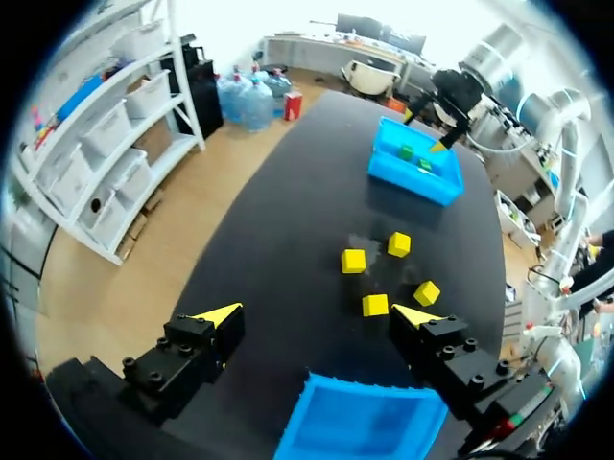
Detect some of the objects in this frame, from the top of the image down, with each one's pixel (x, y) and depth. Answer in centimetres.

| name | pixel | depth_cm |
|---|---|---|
| white office chair | [368, 81] | 139.3 |
| large water bottle | [238, 83] | 123.9 |
| large water bottle | [279, 85] | 136.4 |
| red box | [293, 99] | 145.0 |
| large water bottle | [256, 104] | 131.6 |
| green cube | [406, 152] | 44.6 |
| blue container | [444, 183] | 36.1 |
| yellow cube | [399, 243] | 32.5 |
| yellow cube | [353, 261] | 30.4 |
| yellow cube | [428, 292] | 29.0 |
| yellow cube | [374, 304] | 27.6 |

